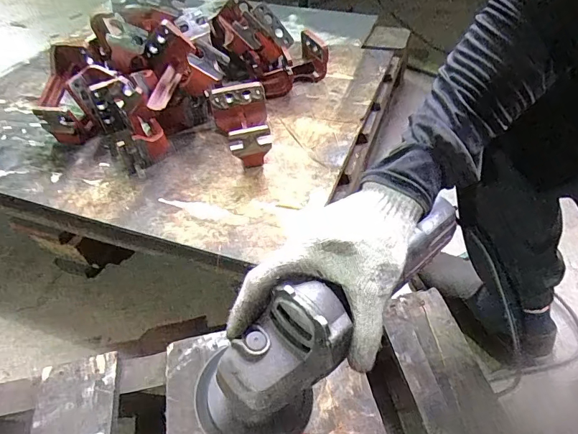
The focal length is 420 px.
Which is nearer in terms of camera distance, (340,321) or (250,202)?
(340,321)

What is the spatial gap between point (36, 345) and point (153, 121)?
444 mm

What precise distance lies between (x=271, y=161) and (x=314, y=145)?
9.0 cm

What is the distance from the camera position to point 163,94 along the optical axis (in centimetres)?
75.9

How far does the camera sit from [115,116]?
0.838m

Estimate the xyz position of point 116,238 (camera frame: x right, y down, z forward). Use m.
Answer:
(-0.285, 0.035, 0.698)

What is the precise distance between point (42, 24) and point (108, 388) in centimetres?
181.6

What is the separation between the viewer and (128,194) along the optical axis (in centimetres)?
73.4

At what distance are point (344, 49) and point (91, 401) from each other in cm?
91.8

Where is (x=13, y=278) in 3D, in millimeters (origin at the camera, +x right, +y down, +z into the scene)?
(-552, 123, 852)

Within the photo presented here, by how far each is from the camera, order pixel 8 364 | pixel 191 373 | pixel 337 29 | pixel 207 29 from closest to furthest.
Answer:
pixel 191 373, pixel 8 364, pixel 207 29, pixel 337 29

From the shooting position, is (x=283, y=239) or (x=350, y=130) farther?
(x=350, y=130)

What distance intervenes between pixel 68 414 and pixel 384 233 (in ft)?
1.570

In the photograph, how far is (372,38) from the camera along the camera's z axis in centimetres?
111.5

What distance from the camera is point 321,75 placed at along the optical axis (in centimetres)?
94.5

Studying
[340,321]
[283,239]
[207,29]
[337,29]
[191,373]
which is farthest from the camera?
[337,29]

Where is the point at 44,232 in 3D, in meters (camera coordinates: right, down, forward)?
(-0.433, 0.027, 0.751)

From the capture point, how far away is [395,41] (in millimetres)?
1109

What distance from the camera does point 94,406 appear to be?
53.6 centimetres

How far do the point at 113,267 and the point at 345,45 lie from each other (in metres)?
0.766

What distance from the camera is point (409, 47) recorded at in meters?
1.129

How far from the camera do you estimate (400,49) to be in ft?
3.491

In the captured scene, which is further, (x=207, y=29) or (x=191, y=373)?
(x=207, y=29)
